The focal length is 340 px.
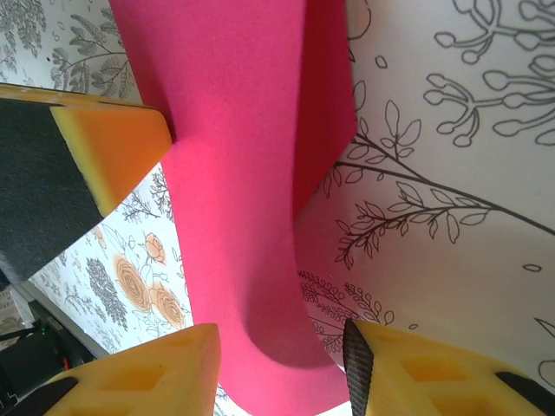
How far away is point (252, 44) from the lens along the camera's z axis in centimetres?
9.0

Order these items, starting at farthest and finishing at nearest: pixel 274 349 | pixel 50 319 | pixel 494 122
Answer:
1. pixel 50 319
2. pixel 274 349
3. pixel 494 122

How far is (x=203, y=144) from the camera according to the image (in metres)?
0.12

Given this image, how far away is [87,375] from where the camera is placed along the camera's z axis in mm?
63

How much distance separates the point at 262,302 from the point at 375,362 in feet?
0.21

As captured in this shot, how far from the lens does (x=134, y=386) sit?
70 millimetres

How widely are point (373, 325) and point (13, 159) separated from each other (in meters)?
0.10

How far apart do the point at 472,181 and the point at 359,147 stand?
0.086 feet

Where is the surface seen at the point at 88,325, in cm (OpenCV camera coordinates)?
(-19.3, 11.8, 33.7)

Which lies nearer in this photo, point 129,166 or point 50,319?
point 129,166

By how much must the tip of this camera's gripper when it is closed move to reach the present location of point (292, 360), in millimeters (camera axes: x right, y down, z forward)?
(4, 22, 33)

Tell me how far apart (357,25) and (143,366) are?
86 millimetres

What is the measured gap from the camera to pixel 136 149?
0.369ft

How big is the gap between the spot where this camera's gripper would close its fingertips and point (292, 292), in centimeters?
2.4

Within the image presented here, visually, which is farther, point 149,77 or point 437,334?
point 149,77

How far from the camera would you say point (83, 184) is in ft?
0.33

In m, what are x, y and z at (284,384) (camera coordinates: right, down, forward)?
(0.002, 0.070, 0.133)

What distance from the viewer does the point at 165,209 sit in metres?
0.16

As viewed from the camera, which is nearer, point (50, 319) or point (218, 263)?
point (218, 263)

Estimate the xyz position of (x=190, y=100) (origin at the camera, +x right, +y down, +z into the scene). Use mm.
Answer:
(-30, -36, 113)

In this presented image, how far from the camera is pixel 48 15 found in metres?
0.16

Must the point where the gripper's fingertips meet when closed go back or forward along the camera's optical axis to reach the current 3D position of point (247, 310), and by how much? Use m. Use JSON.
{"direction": "forward", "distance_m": 0.038}

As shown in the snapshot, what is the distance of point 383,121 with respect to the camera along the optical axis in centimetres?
7.8

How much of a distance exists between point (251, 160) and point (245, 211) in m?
0.02

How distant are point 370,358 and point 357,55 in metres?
0.07

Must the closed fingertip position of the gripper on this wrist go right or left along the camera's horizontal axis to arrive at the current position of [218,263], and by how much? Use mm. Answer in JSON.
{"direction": "left", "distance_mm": 26}

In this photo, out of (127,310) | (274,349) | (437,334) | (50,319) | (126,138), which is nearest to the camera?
(437,334)
